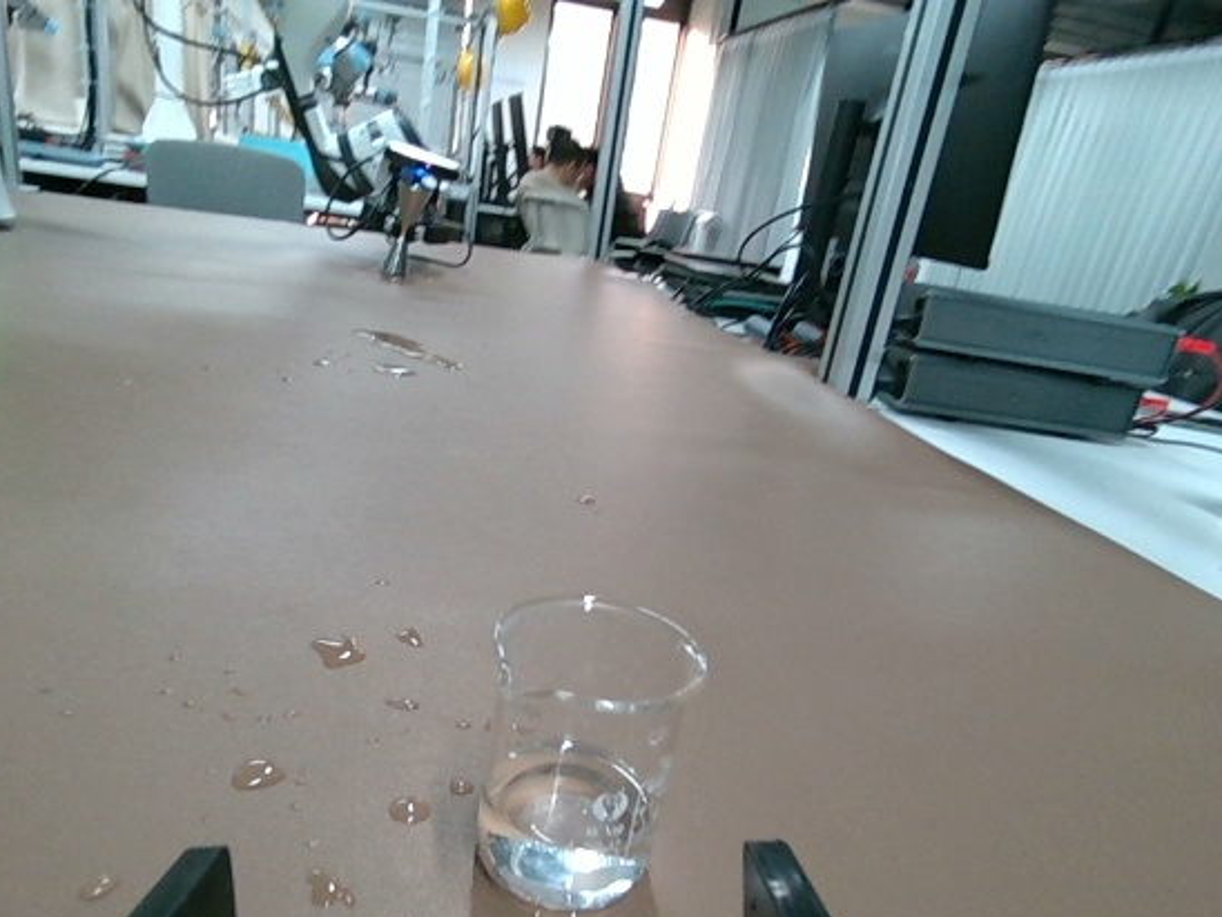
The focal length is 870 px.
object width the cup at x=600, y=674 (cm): 4.2
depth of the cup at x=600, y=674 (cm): 22.2
